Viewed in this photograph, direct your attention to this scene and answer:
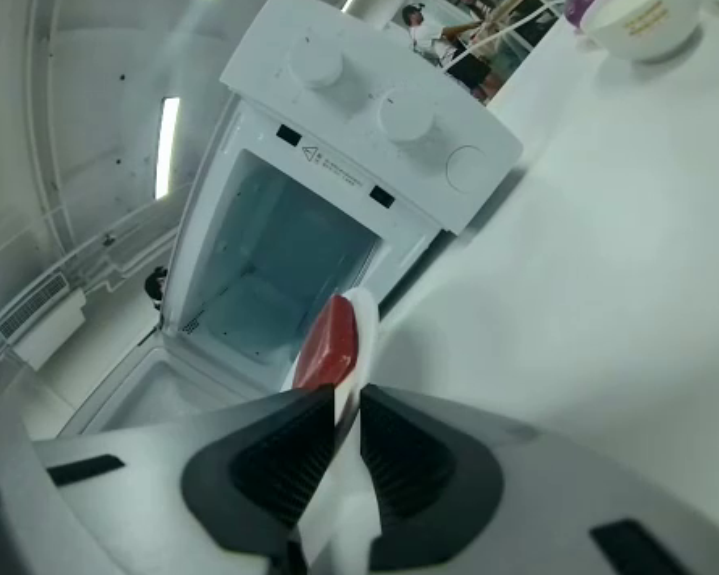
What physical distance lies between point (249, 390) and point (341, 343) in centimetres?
26.1

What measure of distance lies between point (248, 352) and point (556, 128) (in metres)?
0.490

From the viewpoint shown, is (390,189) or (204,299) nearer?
(390,189)

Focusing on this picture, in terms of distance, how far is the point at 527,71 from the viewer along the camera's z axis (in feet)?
0.837

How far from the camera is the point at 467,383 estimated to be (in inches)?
5.19

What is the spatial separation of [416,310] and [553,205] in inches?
5.73

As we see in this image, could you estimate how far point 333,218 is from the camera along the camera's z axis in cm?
46.7

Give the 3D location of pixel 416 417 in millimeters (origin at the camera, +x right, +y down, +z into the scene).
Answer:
(20, 46, 80)

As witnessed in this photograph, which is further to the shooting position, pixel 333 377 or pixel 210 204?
pixel 210 204

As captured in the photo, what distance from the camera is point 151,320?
2654 mm

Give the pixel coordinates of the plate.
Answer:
(348, 496)

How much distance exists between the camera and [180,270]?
0.842ft

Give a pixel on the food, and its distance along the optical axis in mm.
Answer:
[327,344], 141 mm

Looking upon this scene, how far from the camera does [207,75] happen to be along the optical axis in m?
2.352

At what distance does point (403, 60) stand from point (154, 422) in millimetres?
440

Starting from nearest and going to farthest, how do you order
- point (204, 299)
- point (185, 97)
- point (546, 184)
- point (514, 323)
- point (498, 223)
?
1. point (514, 323)
2. point (546, 184)
3. point (498, 223)
4. point (204, 299)
5. point (185, 97)

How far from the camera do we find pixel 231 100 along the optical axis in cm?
16.9

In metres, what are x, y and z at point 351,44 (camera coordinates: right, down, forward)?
(-0.004, -0.168, 0.123)

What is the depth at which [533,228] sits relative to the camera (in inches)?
5.55
